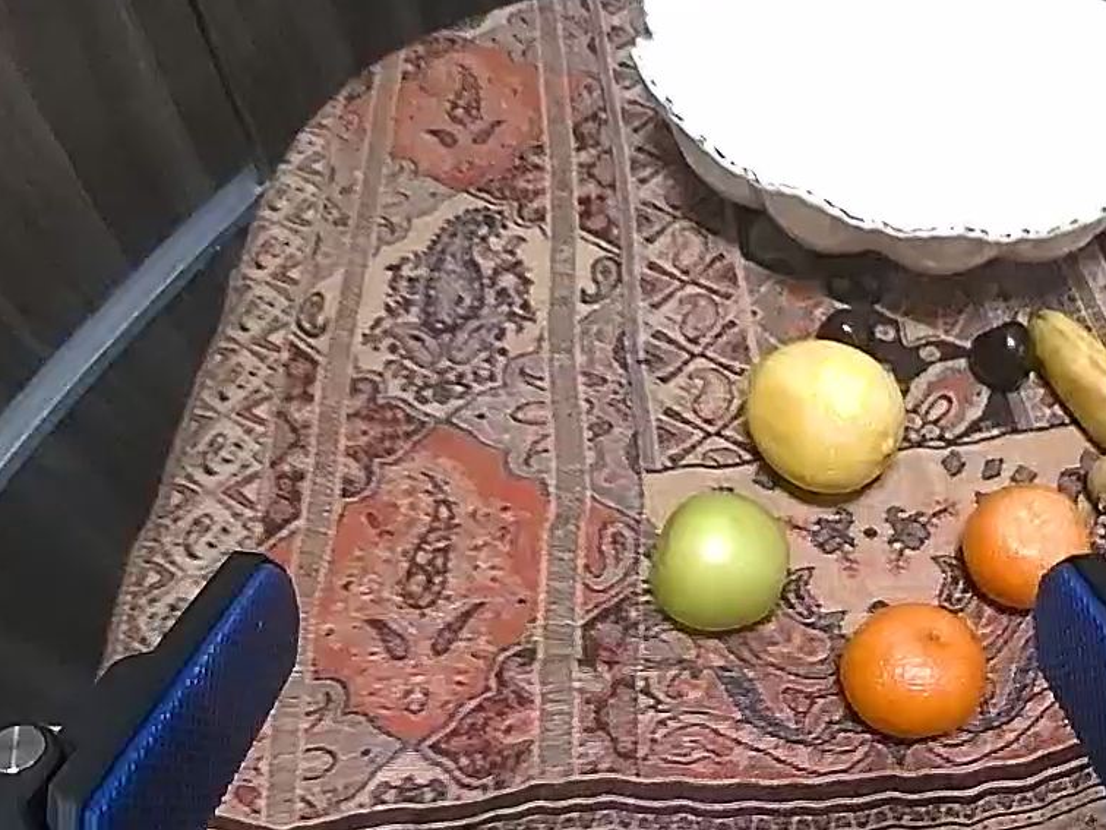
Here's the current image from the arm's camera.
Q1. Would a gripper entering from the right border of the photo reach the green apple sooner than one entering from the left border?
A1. yes

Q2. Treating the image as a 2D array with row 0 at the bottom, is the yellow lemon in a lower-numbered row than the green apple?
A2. no

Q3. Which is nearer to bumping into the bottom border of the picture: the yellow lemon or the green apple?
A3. the green apple

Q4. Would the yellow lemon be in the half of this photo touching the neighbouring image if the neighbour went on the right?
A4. yes

